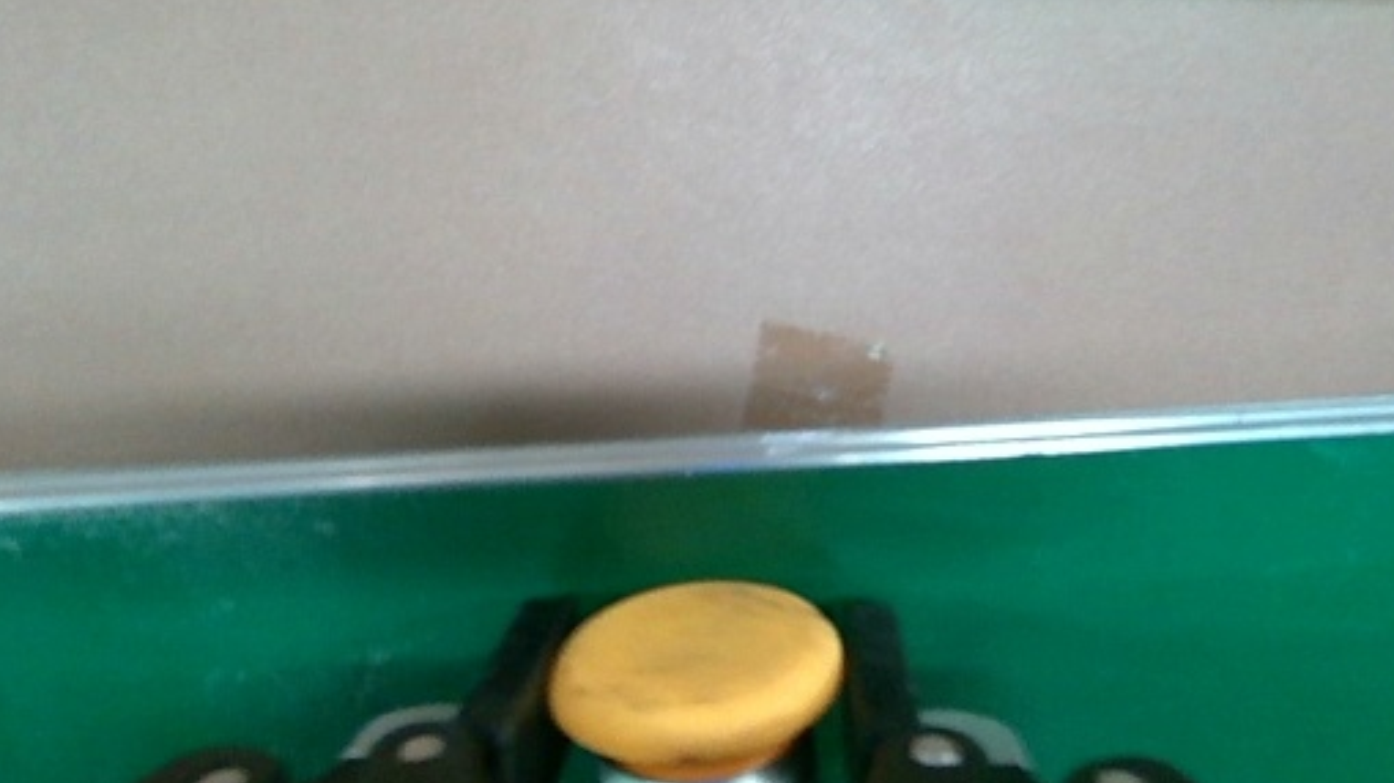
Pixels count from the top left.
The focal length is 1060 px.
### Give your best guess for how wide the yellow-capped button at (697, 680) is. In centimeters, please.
3.7

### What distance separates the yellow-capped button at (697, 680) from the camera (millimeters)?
131

